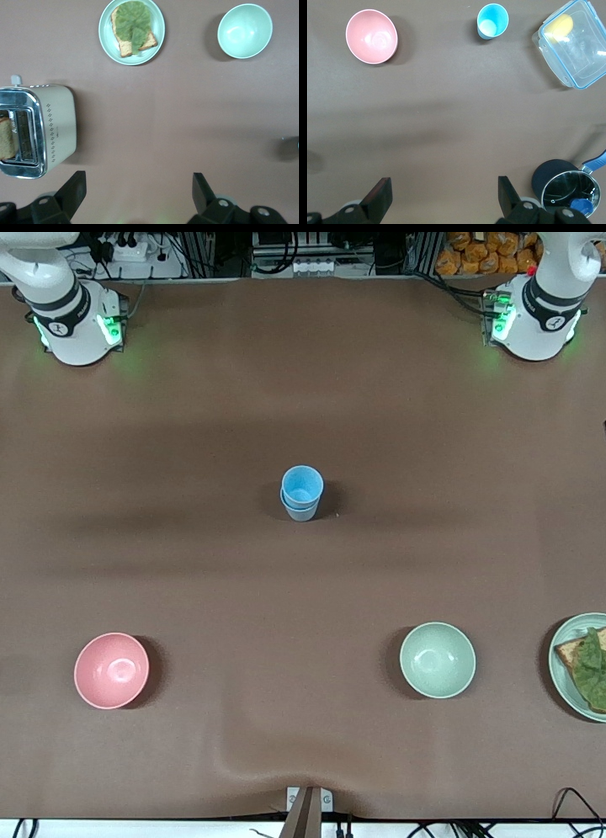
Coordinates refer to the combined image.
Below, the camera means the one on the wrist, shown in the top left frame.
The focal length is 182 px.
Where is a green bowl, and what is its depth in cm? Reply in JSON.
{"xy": [244, 31], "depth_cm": 50.8}
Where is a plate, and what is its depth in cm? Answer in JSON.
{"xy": [105, 33], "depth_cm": 55.3}
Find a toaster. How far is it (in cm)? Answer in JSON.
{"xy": [38, 132], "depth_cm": 46.3}
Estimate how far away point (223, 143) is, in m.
0.589
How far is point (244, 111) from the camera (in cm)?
56.2
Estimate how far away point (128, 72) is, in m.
0.582
